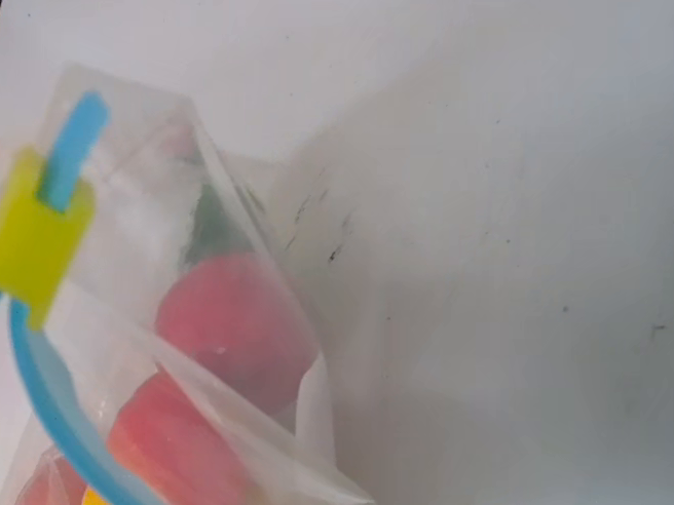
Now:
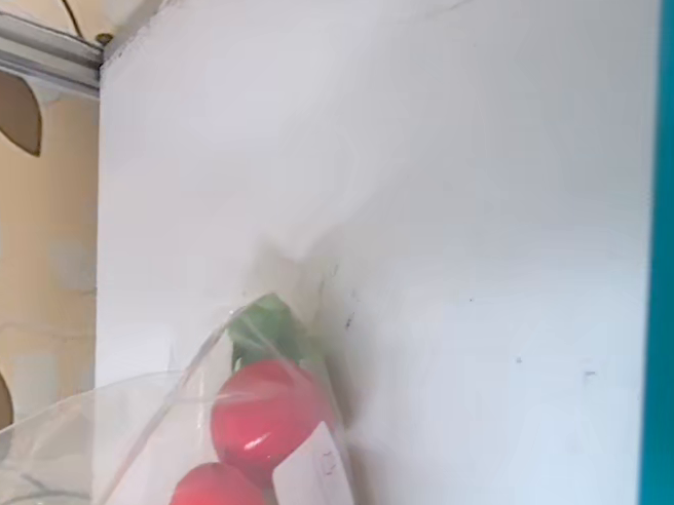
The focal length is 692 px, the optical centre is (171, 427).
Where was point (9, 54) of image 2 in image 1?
out of view
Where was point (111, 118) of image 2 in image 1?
[19, 8]
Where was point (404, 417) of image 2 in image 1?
[400, 365]
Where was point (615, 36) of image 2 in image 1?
out of view
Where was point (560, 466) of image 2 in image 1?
[611, 429]
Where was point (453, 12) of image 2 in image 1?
out of view
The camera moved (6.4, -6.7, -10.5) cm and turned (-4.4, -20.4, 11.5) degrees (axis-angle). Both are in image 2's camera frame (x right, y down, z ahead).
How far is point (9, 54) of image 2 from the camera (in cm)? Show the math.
Match in image 1: out of view, so can't triangulate
Depth ~ 66.2 cm
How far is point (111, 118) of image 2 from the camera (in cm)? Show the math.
Match in image 1: (19, 8)
Lens distortion: small, but non-square pixels can throw off triangulation
Depth ~ 62.7 cm
